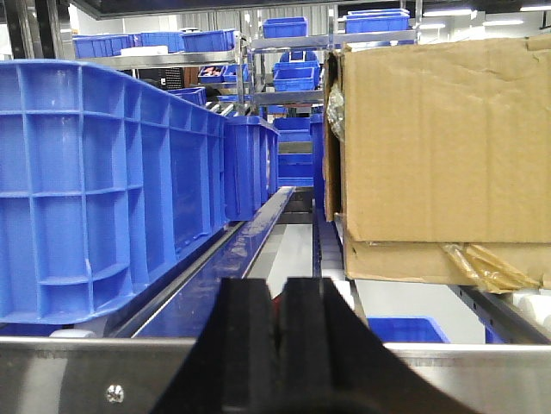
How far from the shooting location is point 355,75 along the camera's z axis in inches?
13.50

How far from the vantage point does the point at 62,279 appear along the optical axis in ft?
0.904

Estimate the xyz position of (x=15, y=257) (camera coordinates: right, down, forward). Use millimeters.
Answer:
(-165, 41, 277)

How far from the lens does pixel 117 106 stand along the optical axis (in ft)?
0.962

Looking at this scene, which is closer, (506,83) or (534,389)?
(534,389)

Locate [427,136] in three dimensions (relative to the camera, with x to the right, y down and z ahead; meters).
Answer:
(0.119, -0.044, 0.336)

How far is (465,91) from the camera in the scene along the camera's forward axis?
328 mm

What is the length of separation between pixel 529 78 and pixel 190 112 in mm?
308

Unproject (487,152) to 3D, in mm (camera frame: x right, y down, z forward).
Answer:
(162, -32, 328)

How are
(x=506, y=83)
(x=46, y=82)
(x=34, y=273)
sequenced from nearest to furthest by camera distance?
(x=46, y=82)
(x=34, y=273)
(x=506, y=83)

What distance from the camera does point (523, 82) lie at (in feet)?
1.048

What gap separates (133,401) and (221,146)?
0.448m

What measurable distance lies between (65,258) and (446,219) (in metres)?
0.276

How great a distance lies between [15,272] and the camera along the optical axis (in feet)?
0.915

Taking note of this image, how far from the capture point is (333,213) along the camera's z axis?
0.411m

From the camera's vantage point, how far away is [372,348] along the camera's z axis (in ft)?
0.274

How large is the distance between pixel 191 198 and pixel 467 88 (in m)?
0.299

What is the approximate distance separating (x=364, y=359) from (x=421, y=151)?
283 mm

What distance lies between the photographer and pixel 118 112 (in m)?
0.294

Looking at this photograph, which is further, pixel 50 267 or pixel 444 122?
pixel 444 122

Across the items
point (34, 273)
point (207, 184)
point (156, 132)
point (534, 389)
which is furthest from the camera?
point (207, 184)

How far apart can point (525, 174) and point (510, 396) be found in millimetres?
200

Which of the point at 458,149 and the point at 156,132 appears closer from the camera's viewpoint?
the point at 458,149
